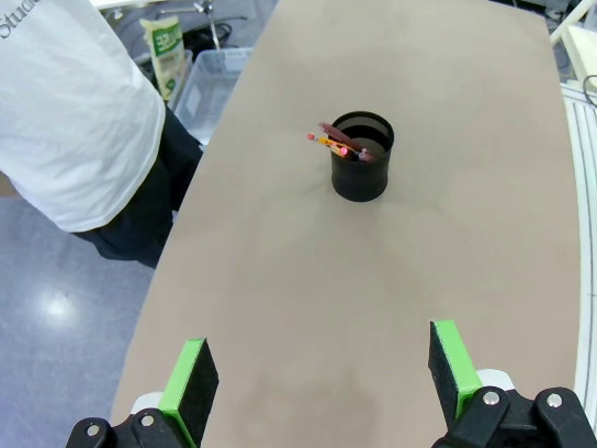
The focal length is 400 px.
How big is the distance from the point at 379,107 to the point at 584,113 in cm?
54.4

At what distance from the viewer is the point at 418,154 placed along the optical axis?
0.58 meters

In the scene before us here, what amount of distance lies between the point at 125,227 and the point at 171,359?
1.360 ft

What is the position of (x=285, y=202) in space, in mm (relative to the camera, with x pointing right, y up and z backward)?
(-18, 31, -568)

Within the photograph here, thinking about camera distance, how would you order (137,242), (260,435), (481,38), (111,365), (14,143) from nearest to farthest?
(260,435) → (14,143) → (481,38) → (137,242) → (111,365)

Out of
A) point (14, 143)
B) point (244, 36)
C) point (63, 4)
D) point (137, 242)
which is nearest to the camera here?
point (63, 4)

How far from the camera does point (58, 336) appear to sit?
151.8 cm

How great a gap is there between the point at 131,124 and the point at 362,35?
1.555ft

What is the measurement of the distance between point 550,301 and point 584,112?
0.56 metres

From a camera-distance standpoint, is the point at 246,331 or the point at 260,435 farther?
the point at 246,331

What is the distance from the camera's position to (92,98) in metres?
0.59

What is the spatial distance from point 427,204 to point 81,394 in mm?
1580

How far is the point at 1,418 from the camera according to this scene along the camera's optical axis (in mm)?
1368

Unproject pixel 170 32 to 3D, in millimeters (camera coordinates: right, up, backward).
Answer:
(-624, 924, -1708)

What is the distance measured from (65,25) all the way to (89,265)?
4.516 ft

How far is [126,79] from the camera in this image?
66.8 centimetres

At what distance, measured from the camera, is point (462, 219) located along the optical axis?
1.723 feet

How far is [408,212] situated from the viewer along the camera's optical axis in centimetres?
54.0

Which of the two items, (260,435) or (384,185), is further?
(384,185)

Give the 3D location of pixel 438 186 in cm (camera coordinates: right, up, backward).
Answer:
(20.2, 5.5, -55.1)

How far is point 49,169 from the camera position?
23.61 inches

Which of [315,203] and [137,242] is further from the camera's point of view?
[137,242]

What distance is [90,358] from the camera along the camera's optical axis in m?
1.46
